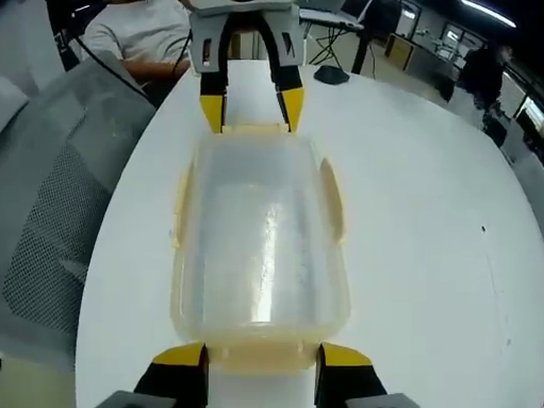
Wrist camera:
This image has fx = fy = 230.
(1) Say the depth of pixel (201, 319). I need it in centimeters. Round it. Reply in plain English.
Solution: Pixel (201, 319) is at a depth of 16 centimeters.
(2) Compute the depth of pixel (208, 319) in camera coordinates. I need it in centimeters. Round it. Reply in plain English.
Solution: The camera is separated from pixel (208, 319) by 16 centimeters.
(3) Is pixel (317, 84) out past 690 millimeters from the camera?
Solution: No
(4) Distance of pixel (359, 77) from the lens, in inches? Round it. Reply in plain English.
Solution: Looking through the camera, pixel (359, 77) is about 21 inches away.
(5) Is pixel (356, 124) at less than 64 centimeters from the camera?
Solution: Yes
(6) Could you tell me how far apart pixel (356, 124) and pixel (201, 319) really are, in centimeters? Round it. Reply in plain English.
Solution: The distance separating pixel (356, 124) and pixel (201, 319) is roughly 38 centimeters.
